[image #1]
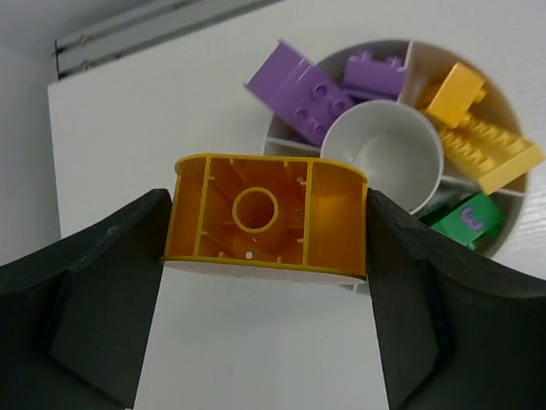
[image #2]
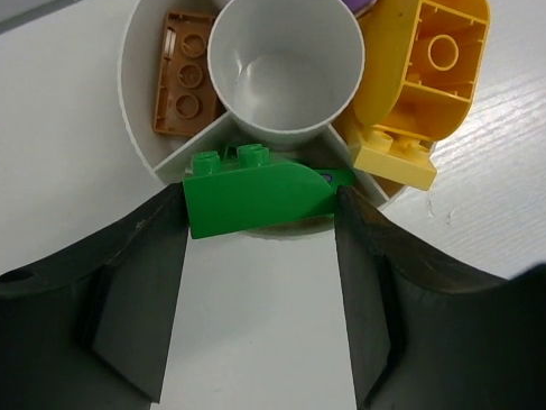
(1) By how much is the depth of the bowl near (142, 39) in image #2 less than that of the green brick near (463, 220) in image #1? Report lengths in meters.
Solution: 0.033 meters
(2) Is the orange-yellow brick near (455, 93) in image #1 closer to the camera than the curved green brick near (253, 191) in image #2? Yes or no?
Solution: No
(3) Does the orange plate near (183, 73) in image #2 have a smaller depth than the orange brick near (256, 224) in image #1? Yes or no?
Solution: No
